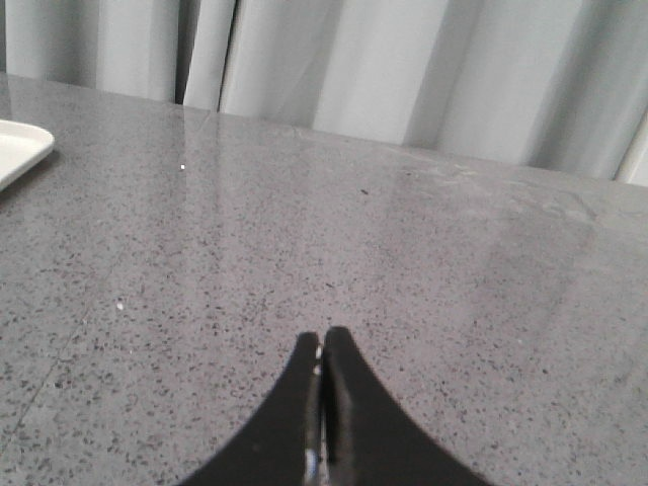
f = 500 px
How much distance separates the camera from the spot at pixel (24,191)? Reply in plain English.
The spot at pixel (24,191) is at a depth of 33.3 cm.
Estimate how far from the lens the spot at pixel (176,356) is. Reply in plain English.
The distance between the lens and the spot at pixel (176,356) is 22.5 cm.
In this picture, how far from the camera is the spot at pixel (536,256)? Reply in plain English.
The estimated depth of the spot at pixel (536,256) from the camera is 40.5 cm.
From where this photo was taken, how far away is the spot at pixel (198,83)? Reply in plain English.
Measured from the camera, the spot at pixel (198,83) is 59.2 cm away.
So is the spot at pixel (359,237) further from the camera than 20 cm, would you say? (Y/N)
Y
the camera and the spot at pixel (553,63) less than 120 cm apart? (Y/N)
Y
